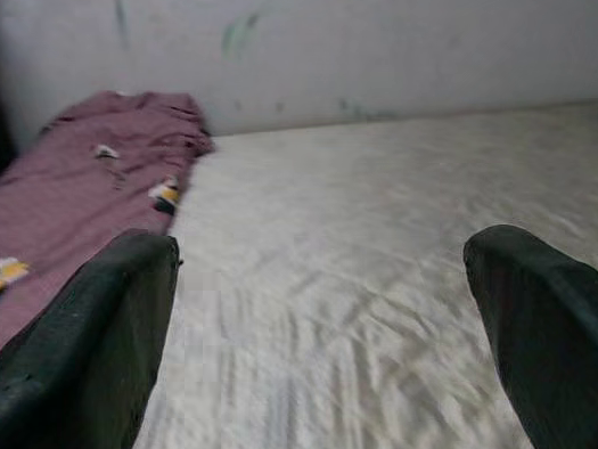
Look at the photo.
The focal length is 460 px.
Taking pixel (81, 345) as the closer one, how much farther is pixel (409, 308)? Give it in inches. 21.5 inches
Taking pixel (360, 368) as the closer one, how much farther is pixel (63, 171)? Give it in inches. 18.9 inches
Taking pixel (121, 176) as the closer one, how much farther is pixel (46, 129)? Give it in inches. 8.4 inches
